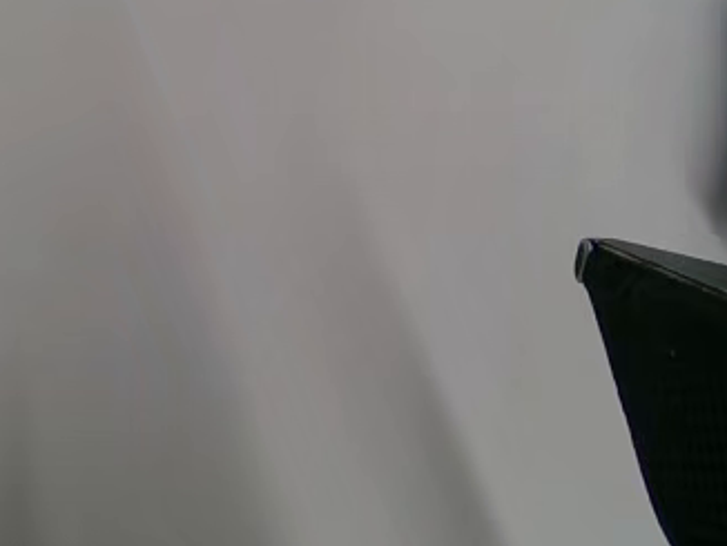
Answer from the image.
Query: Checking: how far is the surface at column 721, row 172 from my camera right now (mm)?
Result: That's 194 millimeters.
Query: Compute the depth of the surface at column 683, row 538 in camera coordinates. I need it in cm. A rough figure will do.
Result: 9 centimeters.
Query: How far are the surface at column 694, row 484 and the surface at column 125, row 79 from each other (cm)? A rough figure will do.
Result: That's roughly 17 centimeters.
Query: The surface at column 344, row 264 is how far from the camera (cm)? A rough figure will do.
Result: Depth: 19 centimeters.
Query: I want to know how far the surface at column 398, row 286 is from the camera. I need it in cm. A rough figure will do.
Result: I'd say 18 centimeters.
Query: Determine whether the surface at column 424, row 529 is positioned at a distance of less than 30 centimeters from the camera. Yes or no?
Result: Yes.
